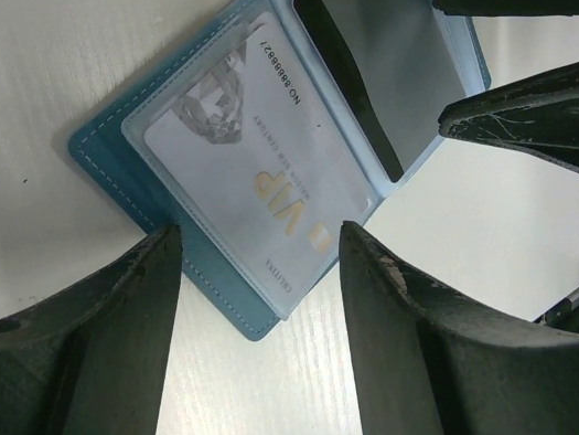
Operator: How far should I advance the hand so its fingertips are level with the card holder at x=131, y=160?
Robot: 1.1 centimetres.
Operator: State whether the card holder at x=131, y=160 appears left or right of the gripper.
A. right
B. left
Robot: B.
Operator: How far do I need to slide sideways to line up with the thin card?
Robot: Left 0.4 centimetres.
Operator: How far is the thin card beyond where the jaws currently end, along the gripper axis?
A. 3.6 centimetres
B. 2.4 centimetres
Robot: B.
